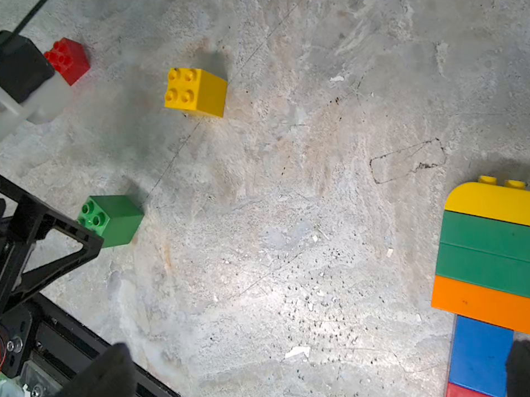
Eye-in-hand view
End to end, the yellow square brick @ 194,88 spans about 4.8cm.
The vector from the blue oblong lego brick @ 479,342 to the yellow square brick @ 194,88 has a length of 26.6cm.
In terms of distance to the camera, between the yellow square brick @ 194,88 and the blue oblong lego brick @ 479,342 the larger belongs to the yellow square brick.
